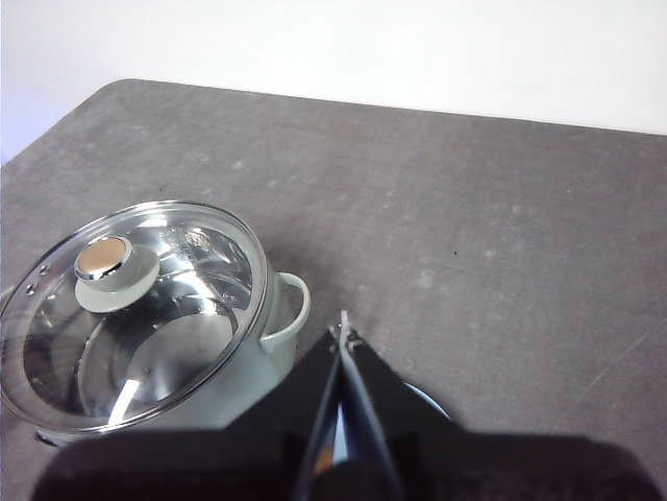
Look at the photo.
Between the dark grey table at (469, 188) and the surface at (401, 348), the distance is 26 cm.
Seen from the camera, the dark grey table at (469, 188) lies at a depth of 64 cm.
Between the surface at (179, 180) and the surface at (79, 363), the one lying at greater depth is the surface at (179, 180).
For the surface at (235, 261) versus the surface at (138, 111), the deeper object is the surface at (138, 111).
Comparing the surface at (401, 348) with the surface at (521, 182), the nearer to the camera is the surface at (401, 348).
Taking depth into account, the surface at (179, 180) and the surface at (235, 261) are 32 cm apart.
